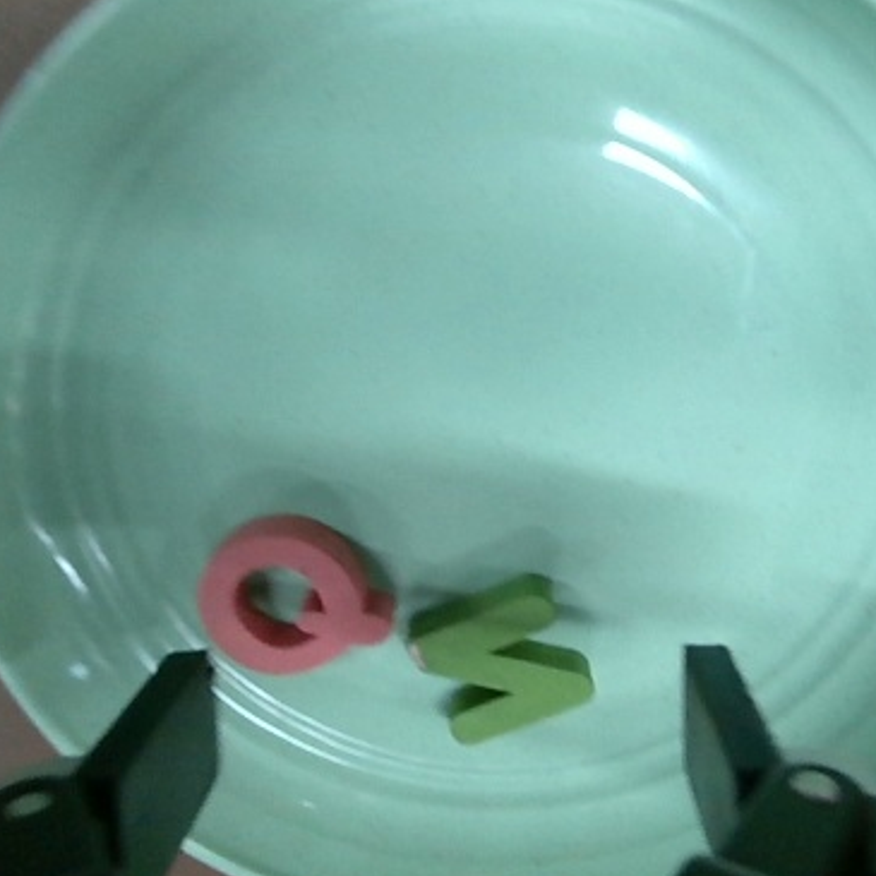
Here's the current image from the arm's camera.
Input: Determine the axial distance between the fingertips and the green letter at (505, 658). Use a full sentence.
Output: The gripper's remaining advance to be level with the green letter at (505, 658) is 2.2 cm.
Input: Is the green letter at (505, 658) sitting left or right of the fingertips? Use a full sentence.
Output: To bring the tool in line with the green letter at (505, 658), nudge it right.
